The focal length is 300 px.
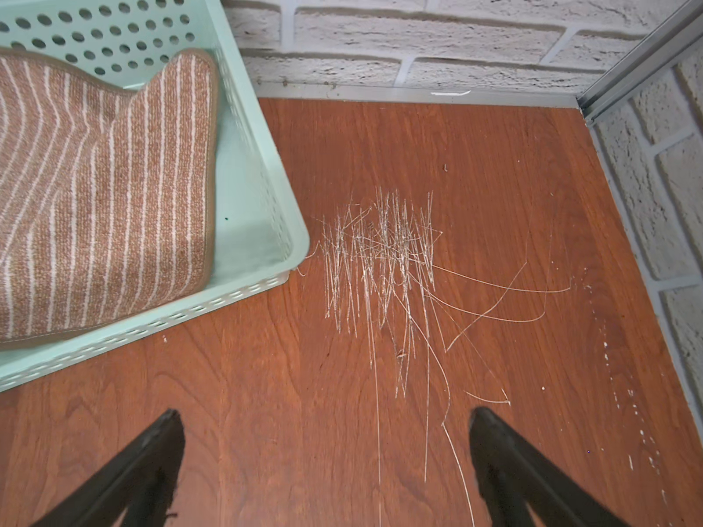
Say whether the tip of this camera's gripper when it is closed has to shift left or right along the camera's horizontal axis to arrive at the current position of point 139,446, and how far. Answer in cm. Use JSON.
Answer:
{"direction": "left", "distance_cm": 4.8}

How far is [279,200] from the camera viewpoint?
7.87 inches

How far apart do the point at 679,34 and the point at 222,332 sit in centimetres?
53.9

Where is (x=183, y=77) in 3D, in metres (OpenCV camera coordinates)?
(-0.147, -0.152, 0.248)

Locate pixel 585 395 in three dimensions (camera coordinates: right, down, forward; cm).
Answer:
(22.0, 11.6, 29.5)

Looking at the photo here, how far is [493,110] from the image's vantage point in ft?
1.224

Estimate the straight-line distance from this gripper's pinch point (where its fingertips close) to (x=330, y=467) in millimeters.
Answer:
174

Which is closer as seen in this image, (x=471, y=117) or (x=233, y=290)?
(x=233, y=290)

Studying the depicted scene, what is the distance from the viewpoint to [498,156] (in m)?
0.355

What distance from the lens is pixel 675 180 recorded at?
36.2cm

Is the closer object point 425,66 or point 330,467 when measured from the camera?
point 330,467

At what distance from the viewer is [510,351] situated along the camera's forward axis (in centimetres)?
29.2

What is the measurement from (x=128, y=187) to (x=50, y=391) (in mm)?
161

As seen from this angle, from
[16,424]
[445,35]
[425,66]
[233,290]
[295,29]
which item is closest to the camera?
[233,290]

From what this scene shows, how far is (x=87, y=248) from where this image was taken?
234mm

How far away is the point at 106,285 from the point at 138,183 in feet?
0.280

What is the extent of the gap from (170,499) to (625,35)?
0.544m

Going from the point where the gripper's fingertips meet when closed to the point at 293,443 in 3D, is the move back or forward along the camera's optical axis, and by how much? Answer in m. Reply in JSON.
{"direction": "forward", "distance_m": 0.140}

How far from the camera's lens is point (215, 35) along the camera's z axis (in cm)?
22.9

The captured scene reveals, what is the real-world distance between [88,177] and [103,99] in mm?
84

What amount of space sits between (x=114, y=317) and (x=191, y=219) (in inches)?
3.70

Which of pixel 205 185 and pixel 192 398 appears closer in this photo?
pixel 192 398

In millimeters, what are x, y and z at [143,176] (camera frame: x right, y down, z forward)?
(-184, -72, 250)

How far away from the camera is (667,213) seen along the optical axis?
372mm

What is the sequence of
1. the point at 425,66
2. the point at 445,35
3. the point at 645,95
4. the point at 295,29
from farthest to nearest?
the point at 645,95 > the point at 425,66 > the point at 445,35 > the point at 295,29

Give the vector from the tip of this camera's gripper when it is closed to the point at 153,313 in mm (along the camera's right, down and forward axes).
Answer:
(-111, -23, 71)

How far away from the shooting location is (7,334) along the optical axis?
21.1cm
